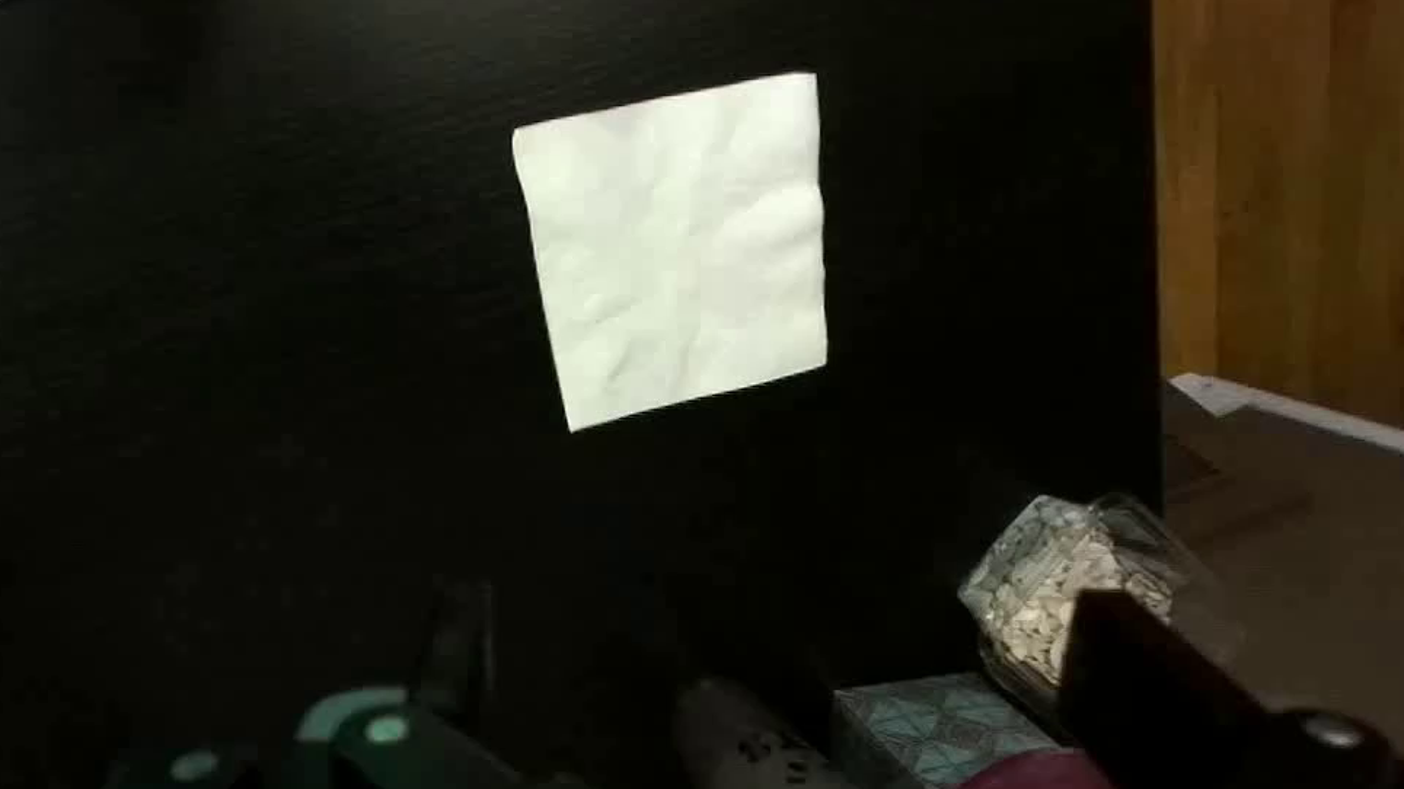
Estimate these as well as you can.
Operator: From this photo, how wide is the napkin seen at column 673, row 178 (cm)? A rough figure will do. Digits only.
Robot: 17
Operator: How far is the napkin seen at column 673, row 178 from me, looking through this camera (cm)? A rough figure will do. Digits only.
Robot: 58
